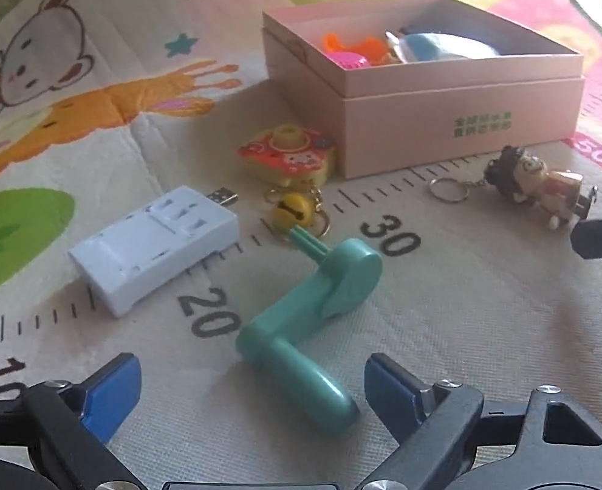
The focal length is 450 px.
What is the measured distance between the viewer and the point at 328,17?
0.39 meters

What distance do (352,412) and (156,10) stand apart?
0.59 m

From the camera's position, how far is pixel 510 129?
284 mm

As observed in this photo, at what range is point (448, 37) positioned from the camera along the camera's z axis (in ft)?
1.05

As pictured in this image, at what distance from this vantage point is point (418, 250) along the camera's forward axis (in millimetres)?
224

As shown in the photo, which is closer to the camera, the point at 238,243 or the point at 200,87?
the point at 238,243

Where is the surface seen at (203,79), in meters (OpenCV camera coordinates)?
(-0.095, -0.166, 0.429)

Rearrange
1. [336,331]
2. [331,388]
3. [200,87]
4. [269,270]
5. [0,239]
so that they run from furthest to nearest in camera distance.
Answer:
[200,87] → [0,239] → [269,270] → [336,331] → [331,388]

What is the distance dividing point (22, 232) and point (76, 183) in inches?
2.20

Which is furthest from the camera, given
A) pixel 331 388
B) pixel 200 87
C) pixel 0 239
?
pixel 200 87

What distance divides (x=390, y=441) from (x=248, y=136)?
0.24m

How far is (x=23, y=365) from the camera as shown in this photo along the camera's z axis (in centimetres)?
17.5

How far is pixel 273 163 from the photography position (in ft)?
0.81

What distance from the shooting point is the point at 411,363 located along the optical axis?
6.87 inches

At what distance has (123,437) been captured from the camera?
0.494 feet

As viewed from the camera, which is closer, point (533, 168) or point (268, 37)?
point (533, 168)

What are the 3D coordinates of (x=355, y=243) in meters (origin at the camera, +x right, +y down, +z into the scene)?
(0.022, -0.001, 0.182)

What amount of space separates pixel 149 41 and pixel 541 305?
56.3 cm

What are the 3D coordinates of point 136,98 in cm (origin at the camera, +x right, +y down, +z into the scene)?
(-15.7, -14.4, 40.6)

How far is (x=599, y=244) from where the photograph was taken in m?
0.18

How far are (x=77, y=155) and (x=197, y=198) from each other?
0.513 feet

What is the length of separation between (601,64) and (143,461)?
533mm

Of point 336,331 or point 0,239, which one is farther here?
point 0,239
